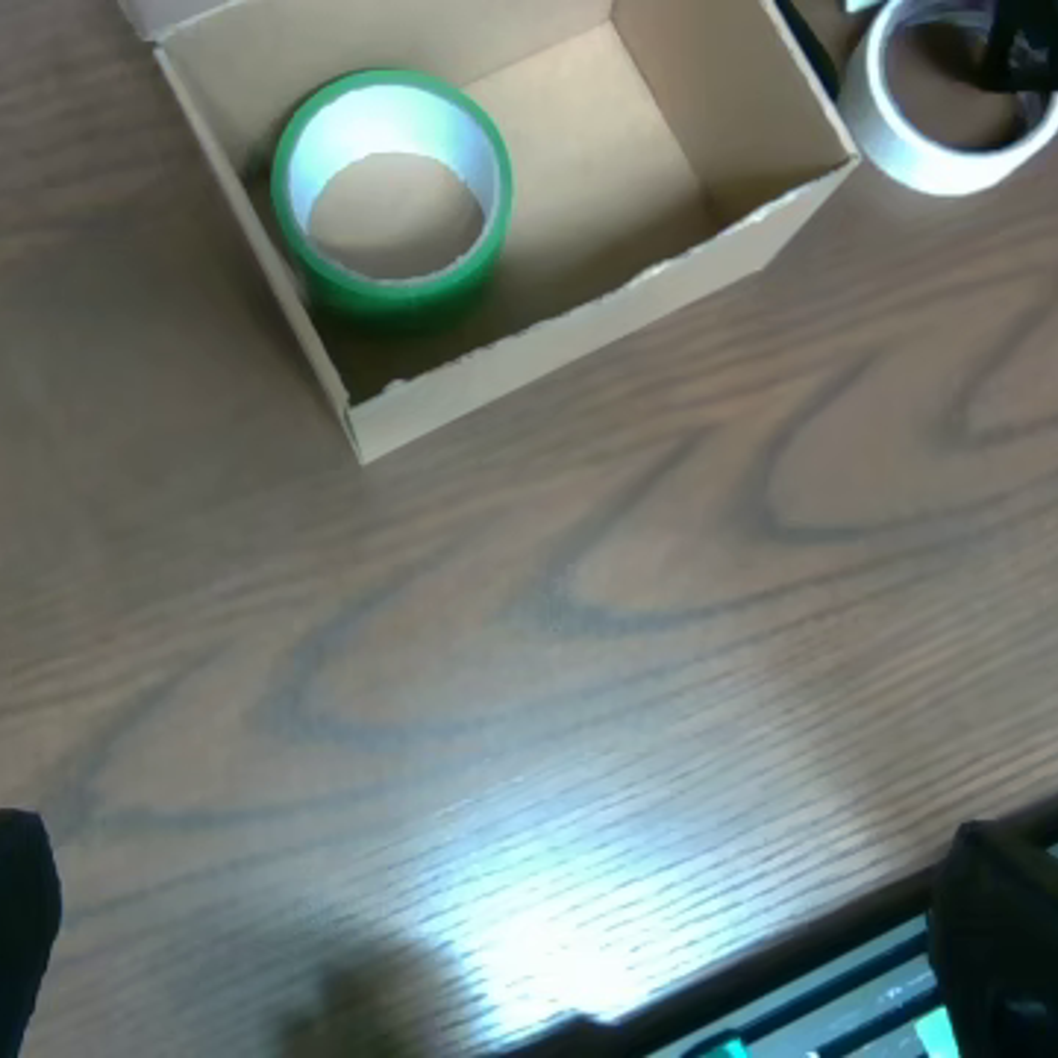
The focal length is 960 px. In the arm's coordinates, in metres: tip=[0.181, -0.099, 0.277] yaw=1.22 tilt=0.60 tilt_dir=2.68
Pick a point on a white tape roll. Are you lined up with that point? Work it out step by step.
White tape roll: at (941, 171)
Where the gripper would land if lowered straight down: (430, 715)
Offset right in the picture ≈ 0.213 m
Offset up in the picture ≈ 0.231 m
Picture right, in the arm's axes = (cos(yaw), sin(yaw)) = (cos(1.22), sin(1.22)) = (0.344, 0.939)
Picture up, in the arm's axes = (-sin(yaw), cos(yaw)) = (-0.939, 0.344)
Move = offset right × picture right + offset up × picture up = 0.213 × (0.344, 0.939) + 0.231 × (-0.939, 0.344) = (-0.144, 0.279) m
Target = tip + move = (0.181, -0.099) + (-0.144, 0.279) = (0.037, 0.180) m
Distance to move = √((-0.144)² + 0.279²) = 0.314 m
Lined up (within 0.02 m)? 0.314 ≥ 0.02, so no
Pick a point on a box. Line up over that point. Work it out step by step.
Box: at (680, 148)
Where the gripper would land if lowered straight down: (430, 715)
Offset right in the picture ≈ 0.104 m
Offset up in the picture ≈ 0.243 m
Picture right, in the arm's axes = (cos(yaw), sin(yaw)) = (cos(1.22), sin(1.22)) = (0.344, 0.939)
Picture up, in the arm's axes = (-sin(yaw), cos(yaw)) = (-0.939, 0.344)
Move = offset right × picture right + offset up × picture up = 0.104 × (0.344, 0.939) + 0.243 × (-0.939, 0.344) = (-0.192, 0.181) m
Target = tip + move = (0.181, -0.099) + (-0.192, 0.181) = (-0.011, 0.082) m
Distance to move = √((-0.192)² + 0.181²) = 0.264 m
Already lined up (within 0.02 m)? 0.264 ≥ 0.02, so no
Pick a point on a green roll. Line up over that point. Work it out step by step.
Green roll: at (386, 113)
Where the gripper would land if lowered straight down: (430, 715)
Offset right in the picture ≈ -0.022 m
Offset up in the picture ≈ 0.236 m
Picture right, in the arm's axes = (cos(yaw), sin(yaw)) = (cos(1.22), sin(1.22)) = (0.344, 0.939)
Picture up, in the arm's axes = (-sin(yaw), cos(yaw)) = (-0.939, 0.344)
Move = offset right × picture right + offset up × picture up = -0.022 × (0.344, 0.939) + 0.236 × (-0.939, 0.344) = (-0.229, 0.061) m
Target = tip + move = (0.181, -0.099) + (-0.229, 0.061) = (-0.048, -0.038) m
Distance to move = √((-0.229)² + 0.061²) = 0.237 m
Already lined up (within 0.02 m)? 0.237 ≥ 0.02, so no
